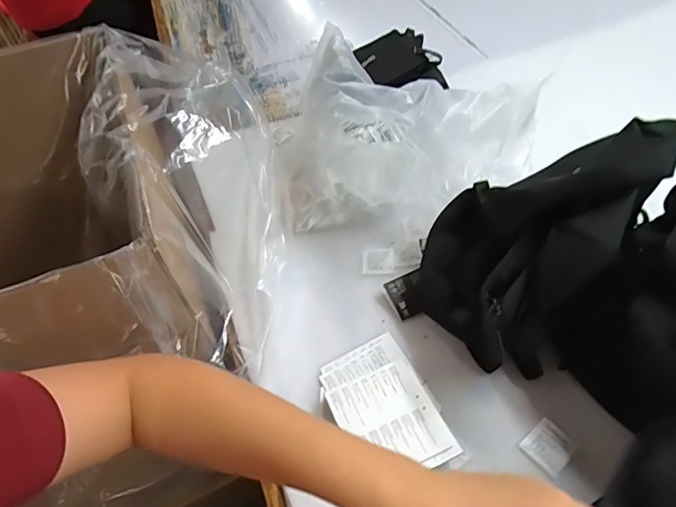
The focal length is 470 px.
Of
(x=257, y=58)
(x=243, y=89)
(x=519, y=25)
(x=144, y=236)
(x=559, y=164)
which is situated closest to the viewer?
(x=144, y=236)

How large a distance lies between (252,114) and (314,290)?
9.47 inches

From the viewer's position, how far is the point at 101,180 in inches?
24.49

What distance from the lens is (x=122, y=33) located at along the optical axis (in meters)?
0.732

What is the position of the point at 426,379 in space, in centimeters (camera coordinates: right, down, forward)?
(9.6, 13.6, 50.5)

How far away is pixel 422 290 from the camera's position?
1.790 feet

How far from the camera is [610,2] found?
184.9 cm

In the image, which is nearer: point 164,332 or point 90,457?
point 90,457

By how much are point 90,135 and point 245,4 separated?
88.5 cm

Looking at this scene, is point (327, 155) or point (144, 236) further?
point (327, 155)

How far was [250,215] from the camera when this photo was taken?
56.2cm

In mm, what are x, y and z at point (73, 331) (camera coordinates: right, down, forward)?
(-236, 70, 416)

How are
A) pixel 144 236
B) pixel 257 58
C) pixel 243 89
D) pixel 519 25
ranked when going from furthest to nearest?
pixel 519 25, pixel 257 58, pixel 243 89, pixel 144 236

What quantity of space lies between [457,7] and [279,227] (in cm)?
152.6

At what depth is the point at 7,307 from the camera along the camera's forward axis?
39.6 cm

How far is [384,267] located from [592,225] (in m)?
0.266

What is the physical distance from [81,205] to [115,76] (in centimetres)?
23.4

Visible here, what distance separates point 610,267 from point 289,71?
792 mm

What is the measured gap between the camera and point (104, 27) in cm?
73.0

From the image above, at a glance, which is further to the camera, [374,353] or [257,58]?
[257,58]

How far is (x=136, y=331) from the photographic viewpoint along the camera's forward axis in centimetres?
42.2

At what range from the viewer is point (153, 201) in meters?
0.517

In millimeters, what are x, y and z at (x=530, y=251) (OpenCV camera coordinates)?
(175, -2, 424)
